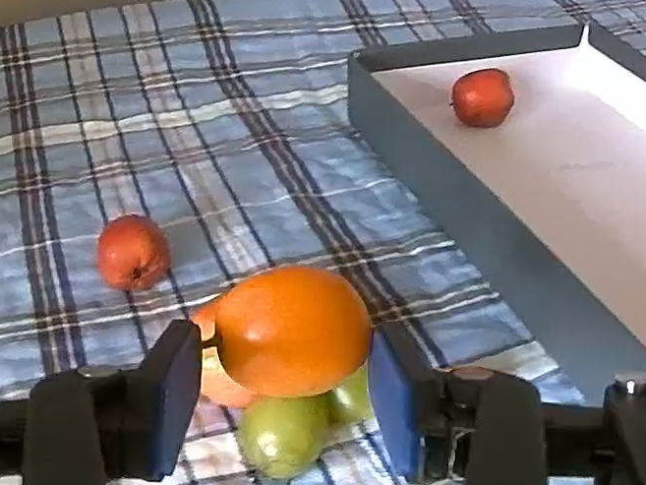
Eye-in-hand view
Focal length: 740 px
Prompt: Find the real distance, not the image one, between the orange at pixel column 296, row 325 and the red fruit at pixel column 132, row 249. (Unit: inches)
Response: 6 inches.

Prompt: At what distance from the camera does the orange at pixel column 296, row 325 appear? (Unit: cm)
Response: 14 centimeters.

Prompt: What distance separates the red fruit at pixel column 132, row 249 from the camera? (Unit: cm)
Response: 28 centimeters.

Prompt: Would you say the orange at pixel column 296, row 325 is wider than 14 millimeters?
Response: Yes.

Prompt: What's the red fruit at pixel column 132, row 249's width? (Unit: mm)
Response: 29 millimeters.

